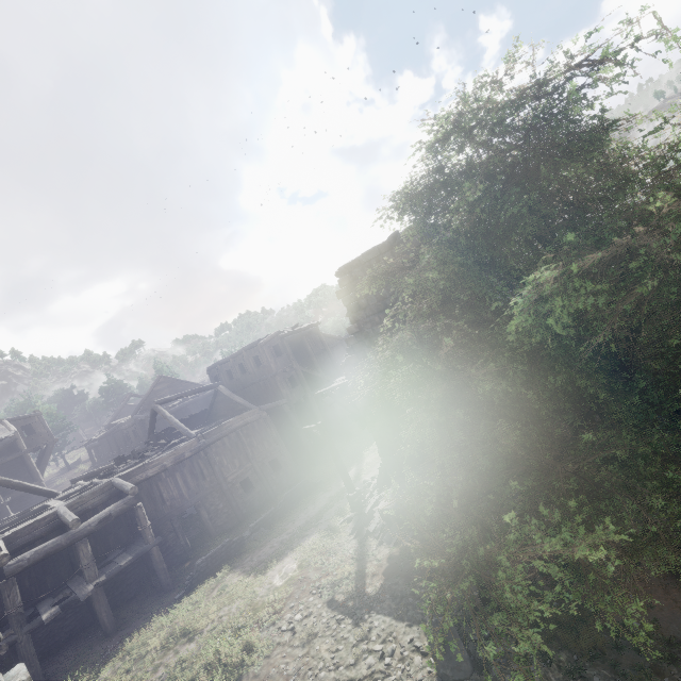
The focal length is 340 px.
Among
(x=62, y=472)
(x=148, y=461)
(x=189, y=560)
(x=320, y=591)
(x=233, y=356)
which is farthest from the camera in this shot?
(x=62, y=472)

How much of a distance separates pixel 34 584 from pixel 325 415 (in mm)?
21082

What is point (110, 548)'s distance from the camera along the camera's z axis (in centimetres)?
1634

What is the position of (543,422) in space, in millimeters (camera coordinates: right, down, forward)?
(3432, 1396, 5766)

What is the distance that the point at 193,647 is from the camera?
11.2m

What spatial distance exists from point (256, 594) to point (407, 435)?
1187 centimetres

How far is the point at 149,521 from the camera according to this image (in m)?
16.1

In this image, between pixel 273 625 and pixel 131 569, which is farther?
pixel 131 569

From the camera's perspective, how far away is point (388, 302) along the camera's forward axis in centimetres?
1390

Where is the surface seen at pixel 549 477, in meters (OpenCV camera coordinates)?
(2.66, 1.74, 4.34)

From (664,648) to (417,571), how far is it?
5.92 meters

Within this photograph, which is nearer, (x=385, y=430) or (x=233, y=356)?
(x=385, y=430)

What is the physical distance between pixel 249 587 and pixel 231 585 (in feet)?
3.77

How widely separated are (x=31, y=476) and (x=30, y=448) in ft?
11.5

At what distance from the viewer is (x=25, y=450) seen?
26.6 m

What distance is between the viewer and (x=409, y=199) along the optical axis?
21.6ft

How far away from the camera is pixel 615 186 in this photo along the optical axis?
5.99 m

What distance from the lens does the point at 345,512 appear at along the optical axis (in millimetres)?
16609

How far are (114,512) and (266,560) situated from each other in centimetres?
709

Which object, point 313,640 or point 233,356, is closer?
point 313,640

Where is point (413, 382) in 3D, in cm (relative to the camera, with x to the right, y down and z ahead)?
(124, 72, 581)

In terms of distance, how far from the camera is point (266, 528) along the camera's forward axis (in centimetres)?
1831

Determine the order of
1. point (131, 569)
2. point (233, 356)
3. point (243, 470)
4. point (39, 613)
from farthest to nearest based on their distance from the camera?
point (233, 356) → point (243, 470) → point (131, 569) → point (39, 613)
